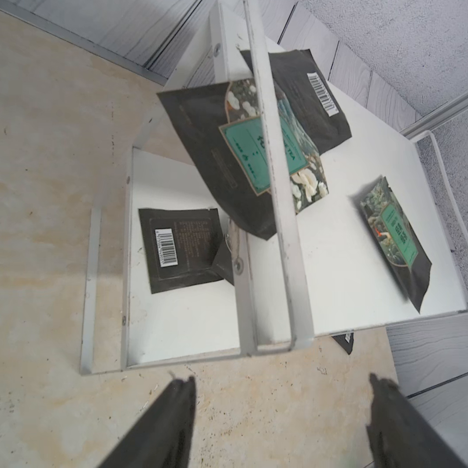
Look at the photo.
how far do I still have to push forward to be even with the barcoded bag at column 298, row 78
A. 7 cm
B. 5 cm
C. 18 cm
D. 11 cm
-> C. 18 cm
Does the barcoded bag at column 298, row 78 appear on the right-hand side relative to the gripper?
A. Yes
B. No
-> A. Yes
